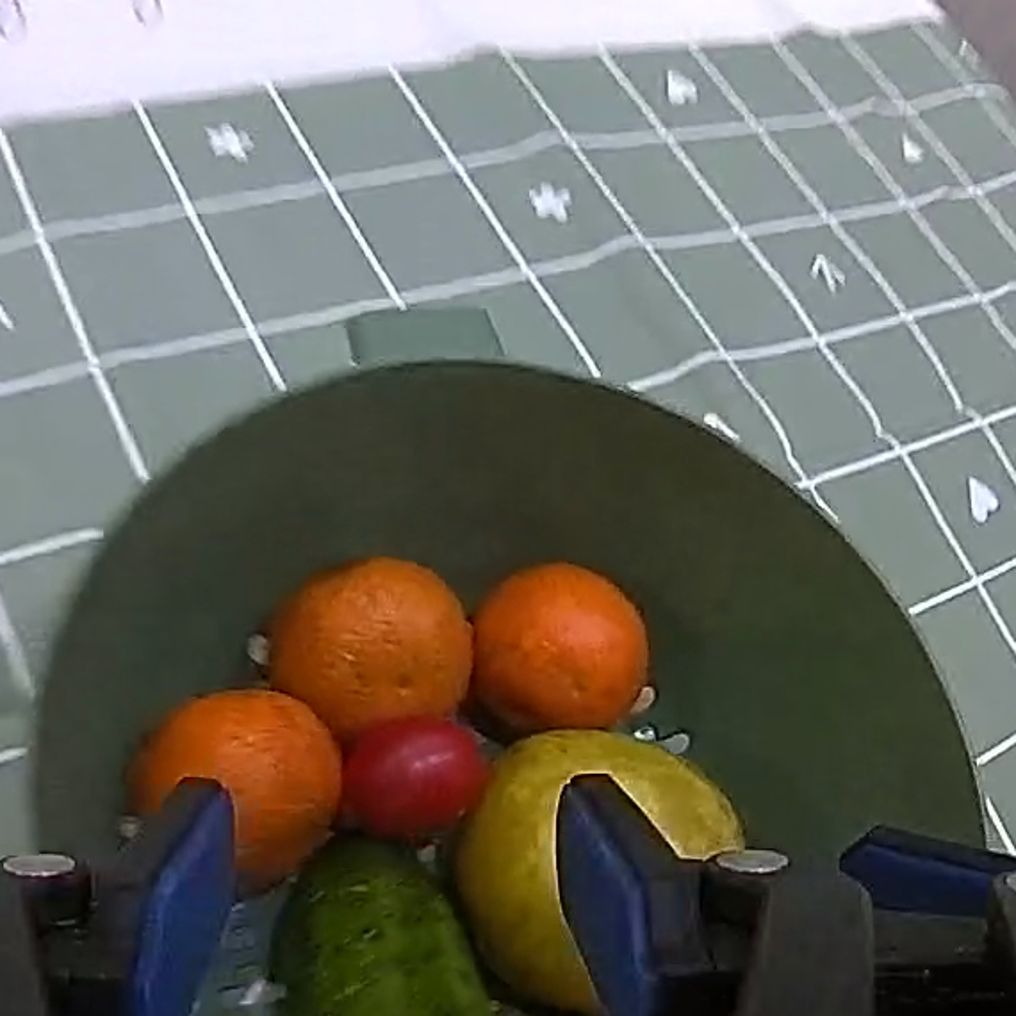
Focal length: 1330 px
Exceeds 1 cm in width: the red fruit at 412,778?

yes

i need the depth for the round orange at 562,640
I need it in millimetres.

Close to 301 mm.

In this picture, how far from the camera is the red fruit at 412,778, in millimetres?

278 mm from the camera.

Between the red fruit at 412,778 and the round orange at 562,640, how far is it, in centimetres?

They're about 4.9 cm apart.

